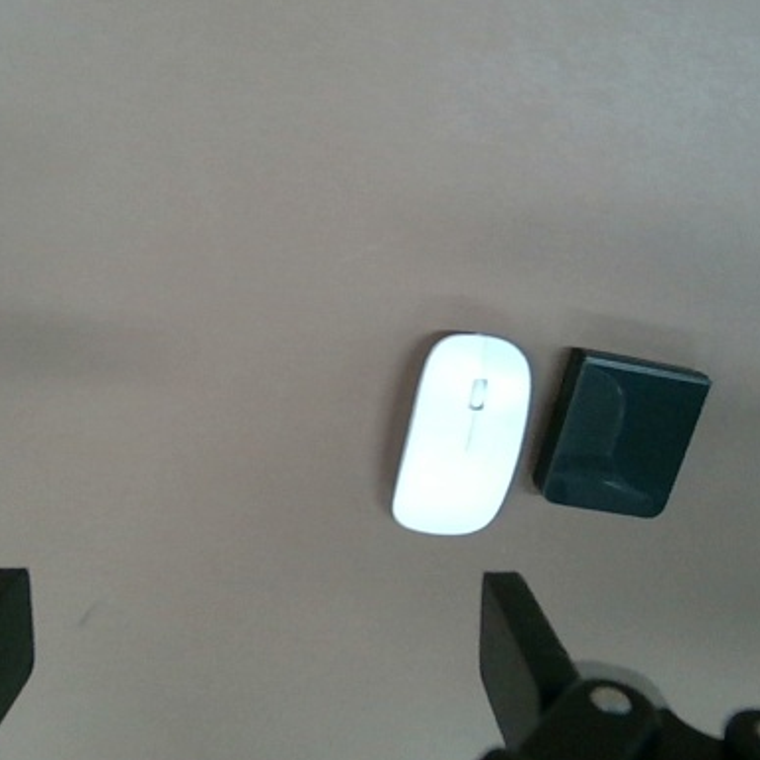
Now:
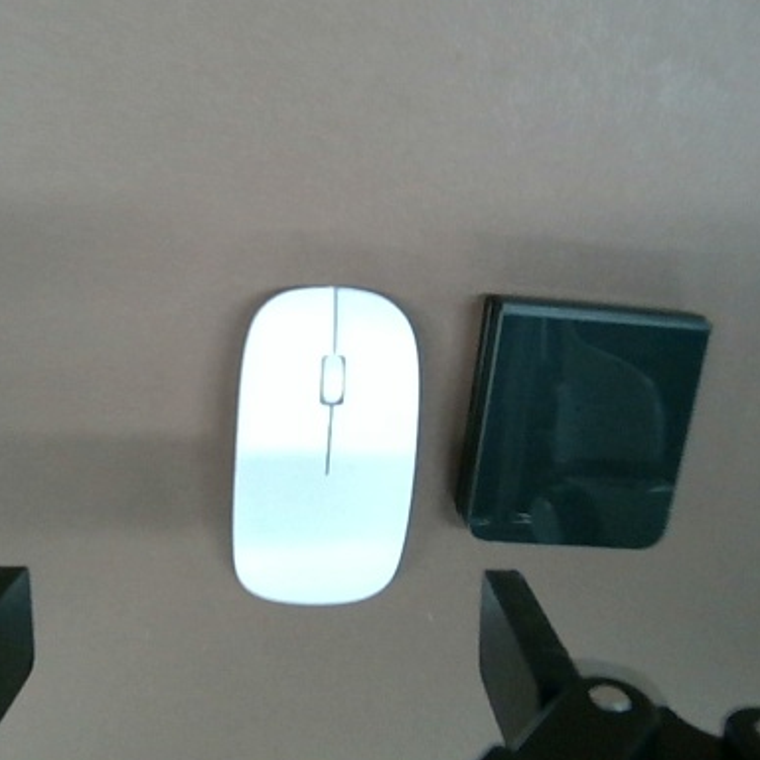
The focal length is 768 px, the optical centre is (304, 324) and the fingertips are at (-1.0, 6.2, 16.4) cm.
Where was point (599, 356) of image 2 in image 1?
[636, 395]
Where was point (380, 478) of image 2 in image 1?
[495, 457]
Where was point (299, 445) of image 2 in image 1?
[451, 432]
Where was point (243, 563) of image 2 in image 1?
[397, 503]
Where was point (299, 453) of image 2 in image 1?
[450, 436]
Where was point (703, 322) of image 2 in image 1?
[706, 379]
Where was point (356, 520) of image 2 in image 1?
[476, 480]
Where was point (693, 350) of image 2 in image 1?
[697, 397]
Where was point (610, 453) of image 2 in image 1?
[635, 457]
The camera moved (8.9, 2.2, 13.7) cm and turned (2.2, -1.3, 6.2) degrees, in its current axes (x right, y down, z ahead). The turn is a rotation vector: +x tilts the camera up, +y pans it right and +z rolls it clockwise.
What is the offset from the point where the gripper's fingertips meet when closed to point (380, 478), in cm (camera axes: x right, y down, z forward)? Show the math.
In image 1: (495, 457)
Lens distortion: small
With the camera's turn undone = (495, 457) rotated by (-2.2, 1.3, -6.2) degrees = (530, 466)
Disparity in x = 530 − 380 = 150 px
Pixels from centre = 530 − 304 = 226 px
Depth = (focal length × move right − pixels from centre × move ahead) / disparity = (768 × 8.9 − 226 × 13.7) / 150 = (6835.2 − 3096.2) / 150 = 3739 / 150 = 24.9 cm
Right of the camera = (x − centre x) × depth / focal length = (380 − 304) × 24.9 / 768 = 2.5 cm
Down from the camera = (y − centre y) × depth / focal length = (478 − 324) × 24.9 / 768 = 5.0 cm
Offset = (right, down, depth) − fingertips = (2.5, 5.0, 24.9) − (-1.0, 6.2, 16.4) = (3.5, -1.2, 8.5) cm
Is that point where the fingertips would close? no
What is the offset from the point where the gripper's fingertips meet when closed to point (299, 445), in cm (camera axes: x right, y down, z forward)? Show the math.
In image 1: (451, 432)
Lens distortion: small
With the camera's turn undone = (451, 432) rotated by (-2.2, 1.3, -6.2) degrees = (483, 445)
Disparity in x = 483 − 299 = 184 px
Pixels from centre = 483 − 304 = 179 px
Depth = (focal length × move right − pixels from centre × move ahead) / disparity = (768 × 8.9 − 179 × 13.7) / 184 = (6835.2 − 2452.3) / 184 = 4382.9 / 184 = 23.8 cm
Right of the camera = (x − centre x) × depth / focal length = (299 − 304) × 23.8 / 768 = -0.2 cm
Down from the camera = (y − centre y) × depth / focal length = (445 − 324) × 23.8 / 768 = 3.7 cm
Offset = (right, down, depth) − fingertips = (-0.2, 3.7, 23.8) − (-1.0, 6.2, 16.4) = (0.8, -2.5, 7.4) cm
Is that point where the fingertips would close? no
